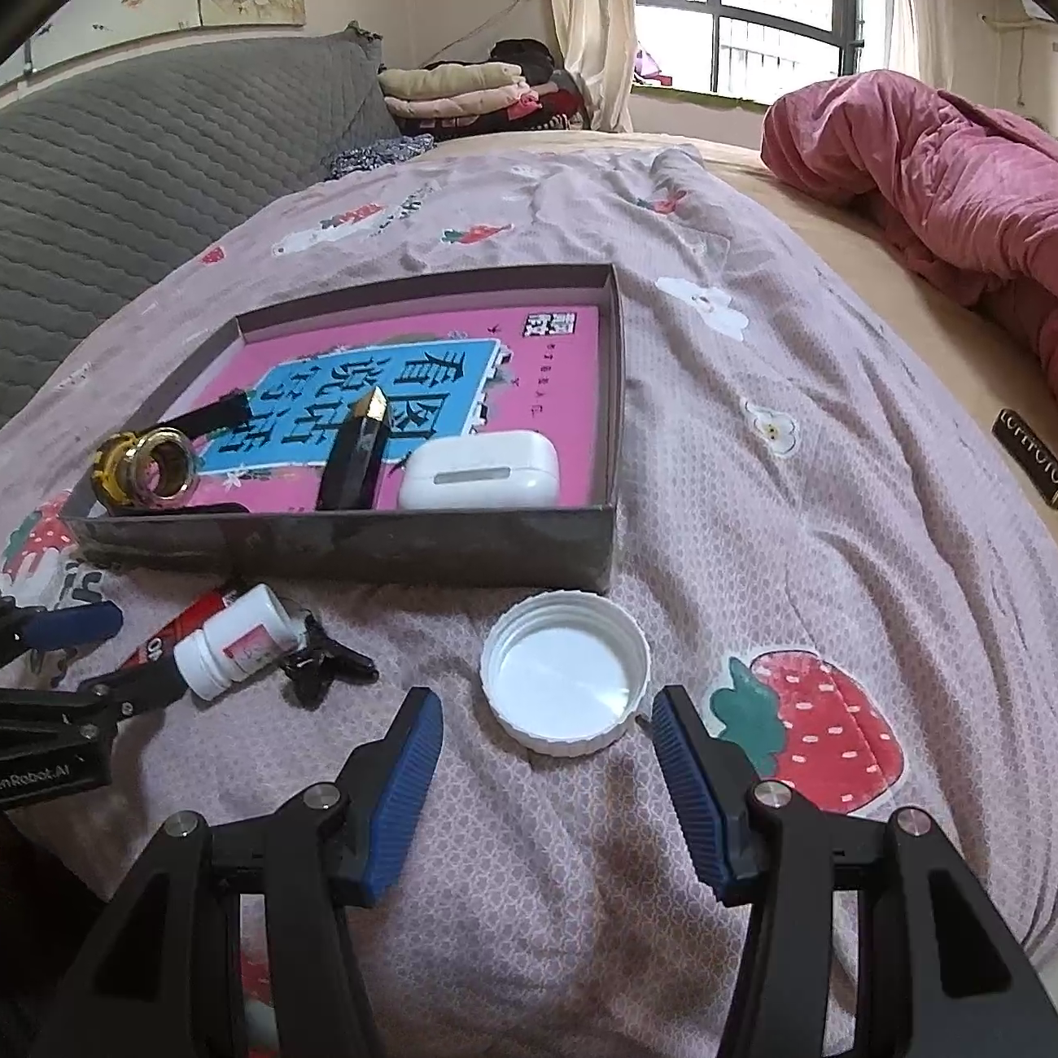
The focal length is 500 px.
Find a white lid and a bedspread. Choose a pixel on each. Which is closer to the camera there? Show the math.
White lid: pixel (566, 659), depth ≈ 15.6 cm
Bedspread: pixel (824, 531), depth ≈ 19.2 cm
Depths: 15.6 < 19.2
Closer: white lid
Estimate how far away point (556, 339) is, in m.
0.266
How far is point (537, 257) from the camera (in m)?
0.377
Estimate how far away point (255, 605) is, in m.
0.156
